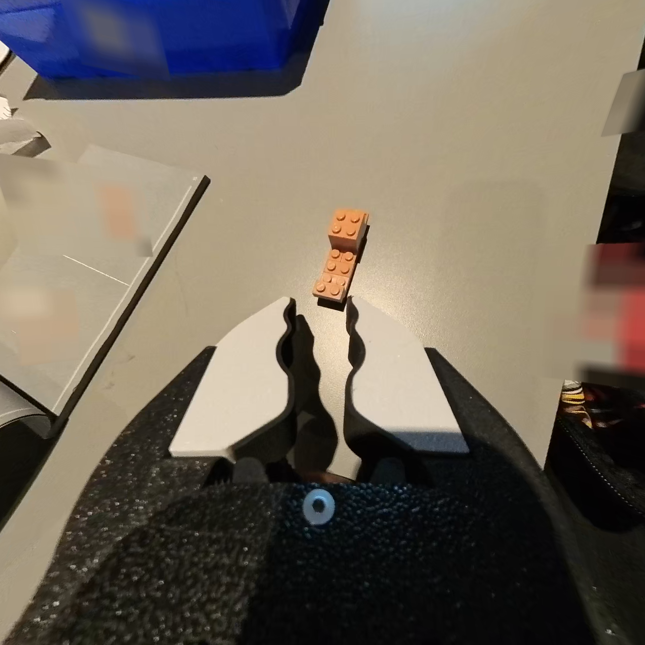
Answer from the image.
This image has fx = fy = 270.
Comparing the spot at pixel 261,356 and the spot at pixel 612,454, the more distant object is the spot at pixel 612,454.
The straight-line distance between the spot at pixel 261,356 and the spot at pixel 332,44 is 26.4 cm.
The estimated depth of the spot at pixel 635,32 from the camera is 16.6 cm.
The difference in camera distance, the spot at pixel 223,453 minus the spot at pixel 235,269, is -11.2 cm.
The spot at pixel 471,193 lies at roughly 15.8 cm from the camera.
